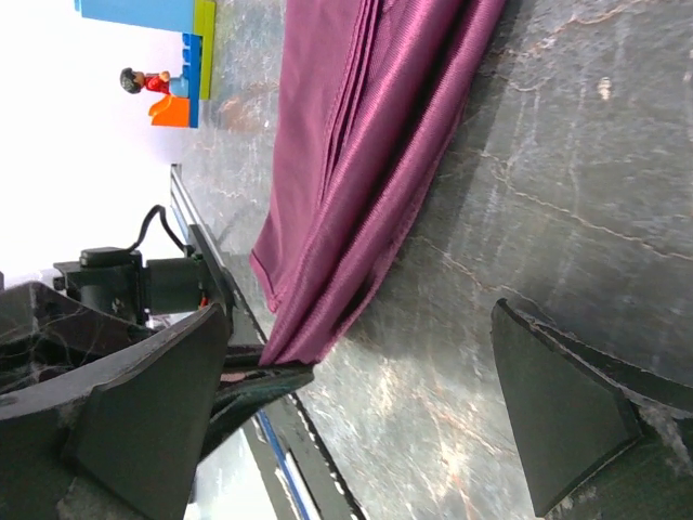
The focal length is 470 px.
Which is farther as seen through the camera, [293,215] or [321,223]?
[293,215]

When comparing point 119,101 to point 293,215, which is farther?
point 119,101

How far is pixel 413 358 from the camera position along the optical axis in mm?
199

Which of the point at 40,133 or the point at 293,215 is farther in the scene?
the point at 40,133

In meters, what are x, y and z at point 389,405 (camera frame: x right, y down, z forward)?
(0.020, 0.068, 0.218)

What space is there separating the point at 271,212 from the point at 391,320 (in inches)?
5.14

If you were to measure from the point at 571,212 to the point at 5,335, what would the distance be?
0.542 feet

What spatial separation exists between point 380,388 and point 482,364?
2.91 inches

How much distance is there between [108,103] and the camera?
683 mm

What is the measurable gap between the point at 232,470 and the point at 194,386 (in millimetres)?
435

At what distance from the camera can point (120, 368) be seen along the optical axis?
0.094m

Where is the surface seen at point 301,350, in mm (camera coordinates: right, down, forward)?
(-20, 40, 209)

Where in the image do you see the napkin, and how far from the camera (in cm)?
[373,142], 17.1 cm

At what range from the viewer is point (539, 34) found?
0.434 feet

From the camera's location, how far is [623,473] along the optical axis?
73 millimetres

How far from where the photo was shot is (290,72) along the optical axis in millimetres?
258

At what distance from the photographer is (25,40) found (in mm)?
610

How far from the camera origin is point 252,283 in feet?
1.318
